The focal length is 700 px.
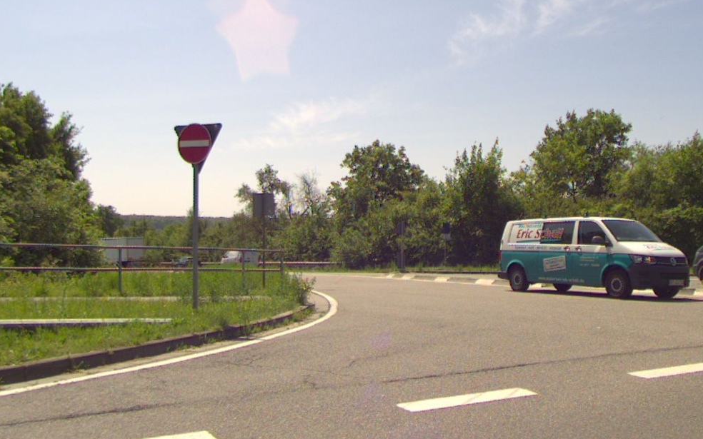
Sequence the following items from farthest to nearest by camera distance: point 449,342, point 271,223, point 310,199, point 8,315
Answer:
point 271,223 → point 310,199 → point 8,315 → point 449,342

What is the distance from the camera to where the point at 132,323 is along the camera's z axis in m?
8.75

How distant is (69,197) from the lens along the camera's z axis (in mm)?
35195

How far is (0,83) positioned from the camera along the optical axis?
4210 cm

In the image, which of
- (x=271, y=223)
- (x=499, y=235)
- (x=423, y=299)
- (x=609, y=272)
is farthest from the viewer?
(x=271, y=223)

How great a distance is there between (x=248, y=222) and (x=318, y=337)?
6545 centimetres

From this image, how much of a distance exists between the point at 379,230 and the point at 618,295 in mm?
31944

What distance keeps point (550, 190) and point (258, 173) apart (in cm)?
3603

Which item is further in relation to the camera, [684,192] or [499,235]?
[684,192]

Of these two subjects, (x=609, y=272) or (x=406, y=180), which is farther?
(x=406, y=180)

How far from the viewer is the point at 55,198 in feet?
101

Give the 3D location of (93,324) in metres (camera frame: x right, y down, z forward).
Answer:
(-3.01, 1.18, 8.20)

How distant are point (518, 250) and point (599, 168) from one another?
29473 mm

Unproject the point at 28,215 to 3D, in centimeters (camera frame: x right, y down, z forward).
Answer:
(-1480, -20, 3213)

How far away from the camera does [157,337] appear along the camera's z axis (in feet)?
26.9

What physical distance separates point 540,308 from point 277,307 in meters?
4.65

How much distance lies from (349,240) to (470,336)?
134 ft

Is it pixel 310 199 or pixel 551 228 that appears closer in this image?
pixel 551 228

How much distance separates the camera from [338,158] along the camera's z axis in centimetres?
5898

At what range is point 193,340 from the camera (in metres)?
8.76

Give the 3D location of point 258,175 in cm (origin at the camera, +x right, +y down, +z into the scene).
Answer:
(-951, -432, 7212)

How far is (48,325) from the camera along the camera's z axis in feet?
26.7

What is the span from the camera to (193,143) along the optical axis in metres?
10.7
